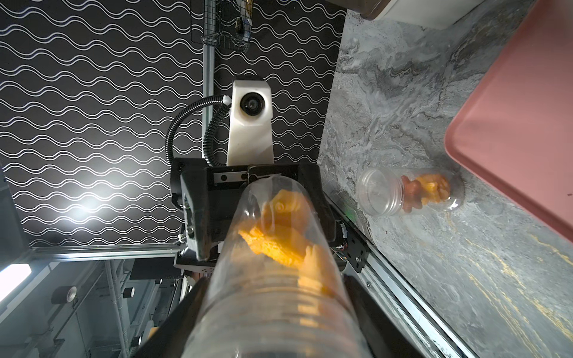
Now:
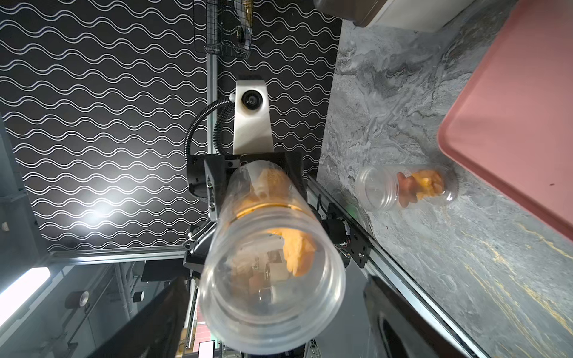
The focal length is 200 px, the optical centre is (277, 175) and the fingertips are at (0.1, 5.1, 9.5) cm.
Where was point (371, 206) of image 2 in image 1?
[373, 211]
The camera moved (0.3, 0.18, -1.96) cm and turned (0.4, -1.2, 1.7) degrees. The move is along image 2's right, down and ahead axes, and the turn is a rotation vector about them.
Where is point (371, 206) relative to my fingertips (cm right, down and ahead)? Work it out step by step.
In image 1: (373, 211)
Lens distortion: small
Without the rotation = (373, 211) rotated by (-0.4, 1.2, -1.7) degrees = (379, 210)
Parallax in x = 379 - 371 = 8 px, too small to triangulate
Estimated depth ≈ 29.3 cm
Right of the camera ≈ 13.8 cm
Down from the camera ≈ 4.3 cm
Offset = (right, down, depth) - fingertips = (13.8, 4.3, 29.3) - (0.1, 5.1, 9.5) = (13.7, -0.8, 19.8) cm
Between the fingers? no
